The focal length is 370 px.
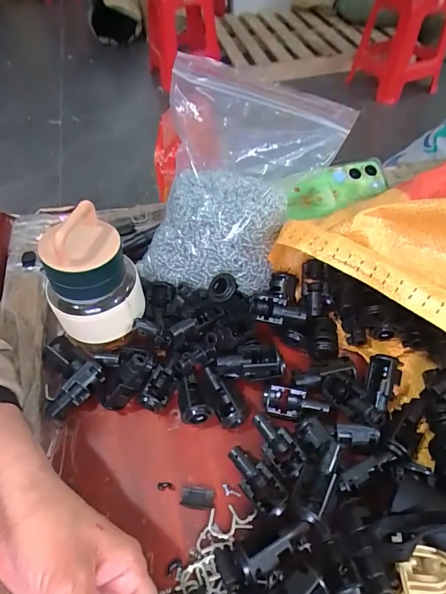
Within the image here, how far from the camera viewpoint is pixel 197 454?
0.971ft

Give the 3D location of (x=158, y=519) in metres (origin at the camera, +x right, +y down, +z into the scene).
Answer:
(-0.047, 0.163, 0.269)

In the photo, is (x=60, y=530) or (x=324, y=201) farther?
(x=324, y=201)

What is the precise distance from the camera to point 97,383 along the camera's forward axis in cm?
31.6

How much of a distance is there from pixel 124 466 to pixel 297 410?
0.476 ft

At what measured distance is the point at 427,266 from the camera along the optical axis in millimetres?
275

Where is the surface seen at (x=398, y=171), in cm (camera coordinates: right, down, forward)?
(21.3, -15.2, 44.7)

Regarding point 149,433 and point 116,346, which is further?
point 116,346

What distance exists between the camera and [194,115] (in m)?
0.34

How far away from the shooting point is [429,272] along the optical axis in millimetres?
274

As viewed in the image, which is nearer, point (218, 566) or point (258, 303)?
point (218, 566)

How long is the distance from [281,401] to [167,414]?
0.10m

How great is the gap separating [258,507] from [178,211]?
0.822ft

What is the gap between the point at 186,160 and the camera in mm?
361

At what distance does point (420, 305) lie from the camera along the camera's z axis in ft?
0.83

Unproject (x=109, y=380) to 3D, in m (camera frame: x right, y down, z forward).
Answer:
(-0.097, 0.071, 0.316)

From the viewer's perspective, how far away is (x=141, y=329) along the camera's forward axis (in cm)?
32.0

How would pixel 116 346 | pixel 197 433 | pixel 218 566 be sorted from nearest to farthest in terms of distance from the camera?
pixel 218 566 → pixel 197 433 → pixel 116 346

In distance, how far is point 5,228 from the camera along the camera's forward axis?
730 millimetres

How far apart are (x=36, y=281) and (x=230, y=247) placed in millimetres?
213

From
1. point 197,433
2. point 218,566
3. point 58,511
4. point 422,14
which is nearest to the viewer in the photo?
point 58,511

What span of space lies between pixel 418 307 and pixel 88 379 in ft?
0.86

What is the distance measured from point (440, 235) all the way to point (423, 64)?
83.90 inches
